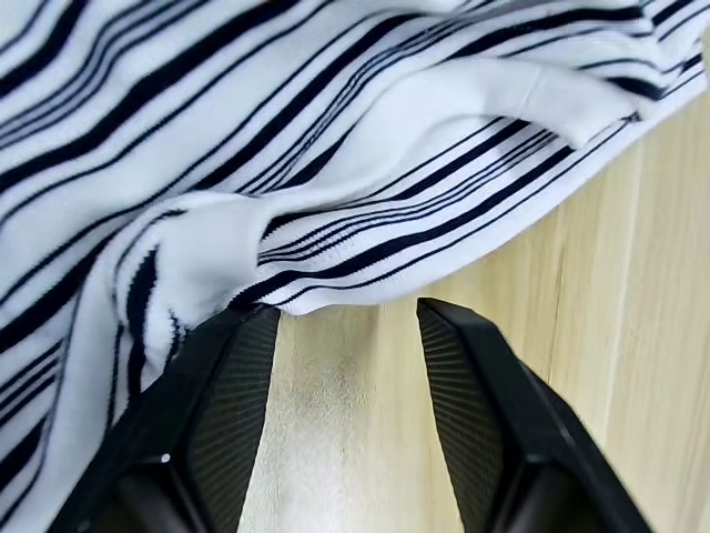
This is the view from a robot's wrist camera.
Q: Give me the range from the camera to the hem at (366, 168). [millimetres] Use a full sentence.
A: The distance between the lens and the hem at (366, 168) is 96 millimetres.
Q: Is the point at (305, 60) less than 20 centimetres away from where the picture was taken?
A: yes
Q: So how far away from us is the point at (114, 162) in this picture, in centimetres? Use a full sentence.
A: From the lens, the point at (114, 162) is about 8.0 centimetres away.
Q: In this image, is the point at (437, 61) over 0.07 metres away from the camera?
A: yes
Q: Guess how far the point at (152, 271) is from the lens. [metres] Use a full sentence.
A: The point at (152, 271) appears at a camera distance of 0.077 metres.
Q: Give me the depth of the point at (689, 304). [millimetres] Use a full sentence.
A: In camera coordinates, the point at (689, 304) has a depth of 180 millimetres.
